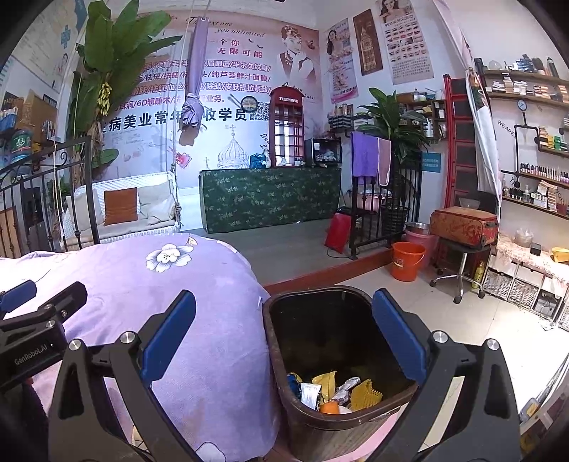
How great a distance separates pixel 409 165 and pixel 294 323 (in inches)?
85.74

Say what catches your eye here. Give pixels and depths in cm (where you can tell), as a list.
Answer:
- quilt [199,313]
- bin [320,419]
- trash [333,391]: 37.7 cm

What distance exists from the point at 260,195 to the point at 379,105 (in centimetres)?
170.2

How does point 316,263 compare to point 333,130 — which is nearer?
point 316,263

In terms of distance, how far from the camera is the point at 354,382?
0.37 m

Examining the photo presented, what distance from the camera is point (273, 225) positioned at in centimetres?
272.2

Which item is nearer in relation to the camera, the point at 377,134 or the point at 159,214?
the point at 159,214

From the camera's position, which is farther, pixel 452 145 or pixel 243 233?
pixel 243 233

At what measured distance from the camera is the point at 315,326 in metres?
0.44

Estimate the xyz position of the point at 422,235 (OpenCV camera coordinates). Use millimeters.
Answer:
(1185, 32, 1645)

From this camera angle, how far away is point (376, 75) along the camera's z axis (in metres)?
2.10

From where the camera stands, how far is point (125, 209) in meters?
1.62

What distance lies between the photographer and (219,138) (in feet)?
8.60

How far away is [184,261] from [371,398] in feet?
1.66

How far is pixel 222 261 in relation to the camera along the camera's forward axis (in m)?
0.47

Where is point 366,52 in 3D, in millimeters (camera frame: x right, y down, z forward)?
(1100, -2459, 2104)

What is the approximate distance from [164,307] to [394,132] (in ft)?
7.72

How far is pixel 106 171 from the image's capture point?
202.6 centimetres
